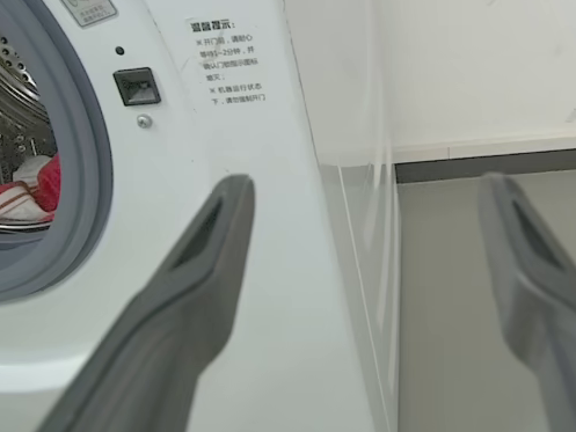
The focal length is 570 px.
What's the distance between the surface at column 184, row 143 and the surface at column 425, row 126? approximately 0.701 m
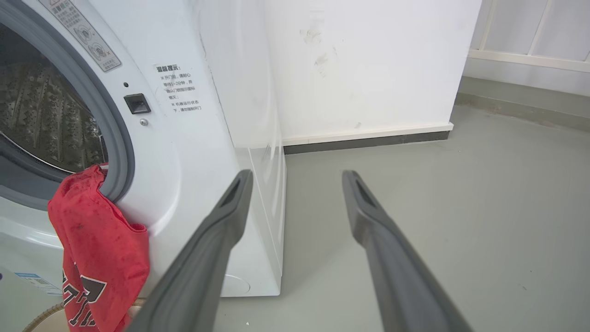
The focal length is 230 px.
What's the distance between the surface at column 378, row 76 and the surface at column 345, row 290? approximately 0.692 m
